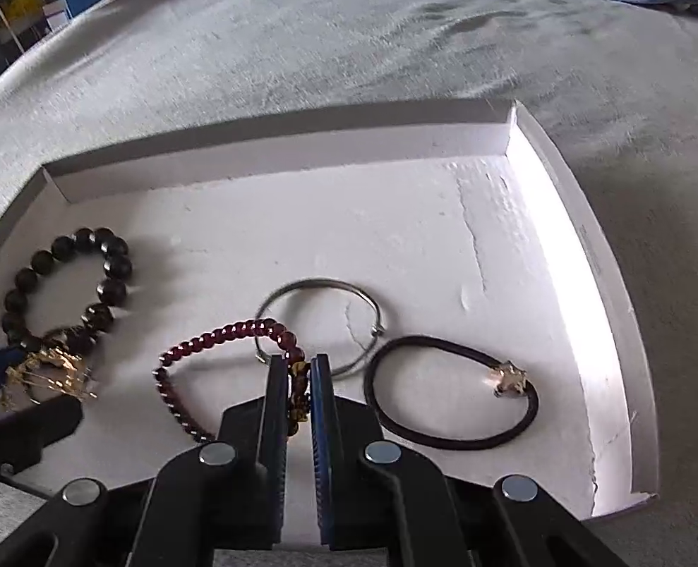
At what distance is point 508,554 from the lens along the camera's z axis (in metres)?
0.057

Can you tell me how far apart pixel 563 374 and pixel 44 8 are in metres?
2.183

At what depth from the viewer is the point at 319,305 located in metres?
0.175

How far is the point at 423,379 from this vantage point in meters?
0.150

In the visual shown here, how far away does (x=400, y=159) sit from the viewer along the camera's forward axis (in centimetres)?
22.2

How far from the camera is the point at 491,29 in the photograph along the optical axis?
0.354 metres

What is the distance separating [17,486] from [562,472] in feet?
0.675

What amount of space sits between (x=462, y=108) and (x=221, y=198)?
5.35 inches

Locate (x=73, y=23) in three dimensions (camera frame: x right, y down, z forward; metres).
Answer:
(-0.423, -0.413, 0.492)

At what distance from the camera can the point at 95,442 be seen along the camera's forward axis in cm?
14.2

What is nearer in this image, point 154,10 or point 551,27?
point 551,27

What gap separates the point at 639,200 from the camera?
0.201 m

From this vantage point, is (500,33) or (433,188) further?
(500,33)

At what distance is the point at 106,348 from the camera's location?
170 mm

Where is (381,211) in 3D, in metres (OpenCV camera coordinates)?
(0.016, -0.034, 0.204)

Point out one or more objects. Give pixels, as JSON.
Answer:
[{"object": "garnet bead bracelet", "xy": [187, 359]}]

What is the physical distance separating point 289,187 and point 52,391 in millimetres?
153

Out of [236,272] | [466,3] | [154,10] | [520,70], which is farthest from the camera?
[154,10]
